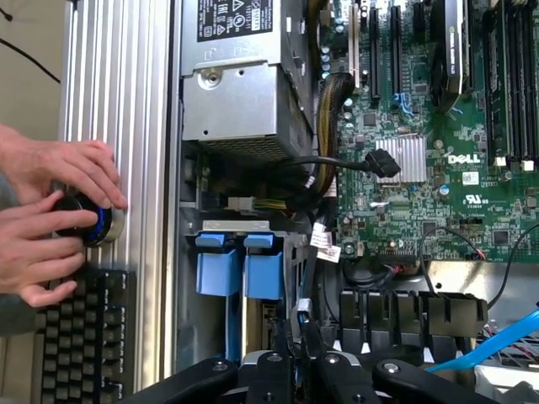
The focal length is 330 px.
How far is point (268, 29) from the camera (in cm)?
20.2
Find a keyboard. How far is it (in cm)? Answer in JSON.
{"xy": [85, 337], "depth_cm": 37.5}
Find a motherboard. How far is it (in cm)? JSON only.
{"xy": [465, 151], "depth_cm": 30.4}
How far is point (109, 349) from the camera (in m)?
0.367
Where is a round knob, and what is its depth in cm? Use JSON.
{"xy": [107, 227], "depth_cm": 39.7}
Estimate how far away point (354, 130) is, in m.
0.331
